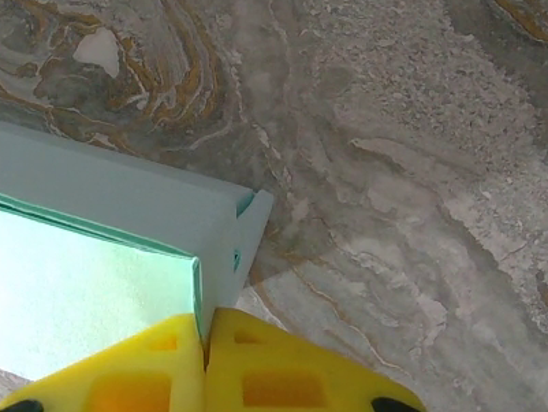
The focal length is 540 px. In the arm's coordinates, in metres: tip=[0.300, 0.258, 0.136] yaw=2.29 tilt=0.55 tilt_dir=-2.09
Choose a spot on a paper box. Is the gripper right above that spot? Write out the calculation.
Paper box: at (17, 248)
Going straight down, the gripper lands at: (264, 249)
Offset right in the picture ≈ -0.039 m
Offset up in the picture ≈ 0.015 m
Picture right, in the arm's axes = (cos(yaw), sin(yaw)) = (cos(2.29), sin(2.29)) = (-0.659, 0.752)
Picture up, in the arm's axes = (-sin(yaw), cos(yaw)) = (-0.752, -0.659)
Move = offset right · picture right + offset up · picture up = -0.039 · (-0.659, 0.752) + 0.015 · (-0.752, -0.659) = (0.014, -0.039) m
Target = tip + move = (0.300, 0.258) + (0.014, -0.039) = (0.314, 0.219) m
Distance to move = √(0.014² + (-0.039)²) = 0.041 m
Lined up (within 0.02 m)? 0.041 ≥ 0.02, so no
